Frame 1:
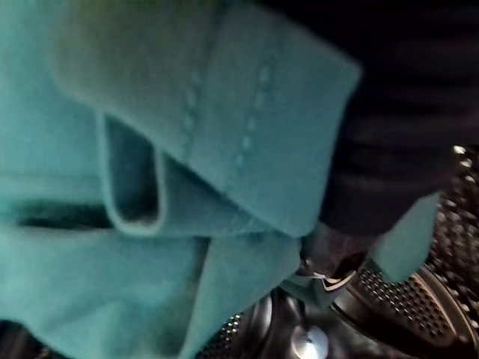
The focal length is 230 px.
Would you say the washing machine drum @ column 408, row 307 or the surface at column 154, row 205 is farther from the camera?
The washing machine drum @ column 408, row 307 is further.
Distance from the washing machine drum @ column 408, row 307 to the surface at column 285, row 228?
About 50.3 cm, straight-line.
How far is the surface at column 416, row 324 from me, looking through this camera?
It's 40.6 cm away.
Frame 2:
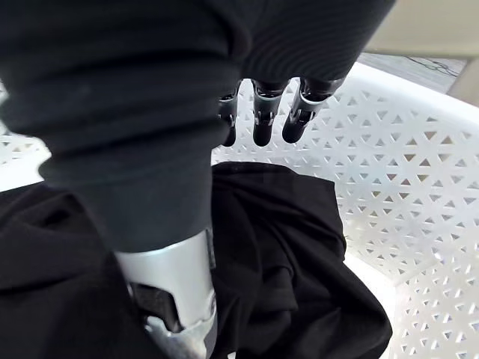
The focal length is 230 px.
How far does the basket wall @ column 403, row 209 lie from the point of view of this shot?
15.9 cm or so.
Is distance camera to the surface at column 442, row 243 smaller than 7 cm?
nope
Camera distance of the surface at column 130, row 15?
I'd estimate 3.7 cm.
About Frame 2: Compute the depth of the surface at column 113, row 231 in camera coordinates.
It's roughly 5.2 cm from the lens.
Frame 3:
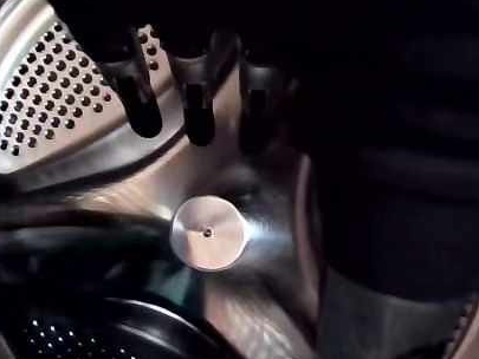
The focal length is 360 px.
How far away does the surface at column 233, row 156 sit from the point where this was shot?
I'd say 18.7 cm.
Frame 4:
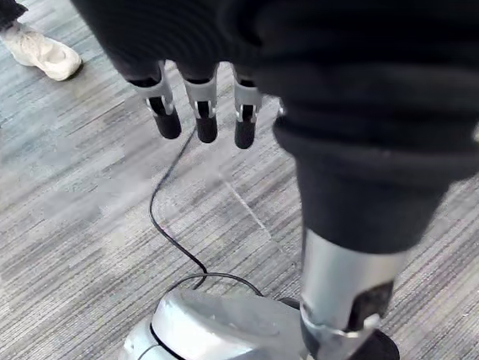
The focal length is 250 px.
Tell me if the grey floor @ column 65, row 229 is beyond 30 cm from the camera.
yep
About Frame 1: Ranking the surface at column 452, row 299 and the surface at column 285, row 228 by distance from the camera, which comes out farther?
Looks like the surface at column 452, row 299.
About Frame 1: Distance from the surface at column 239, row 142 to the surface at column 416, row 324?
The distance is about 53.7 cm.
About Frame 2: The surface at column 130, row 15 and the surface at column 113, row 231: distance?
~4.3 cm
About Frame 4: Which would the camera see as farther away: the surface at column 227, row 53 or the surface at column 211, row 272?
That's the surface at column 211, row 272.
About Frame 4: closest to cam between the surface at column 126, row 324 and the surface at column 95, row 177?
Should be the surface at column 126, row 324.
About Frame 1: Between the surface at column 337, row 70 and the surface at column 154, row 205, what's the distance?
Best guess: 5.5 cm.
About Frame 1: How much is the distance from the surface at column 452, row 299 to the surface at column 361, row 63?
Around 50.4 cm, point to point.
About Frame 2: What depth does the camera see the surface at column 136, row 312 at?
7.1 cm or so.
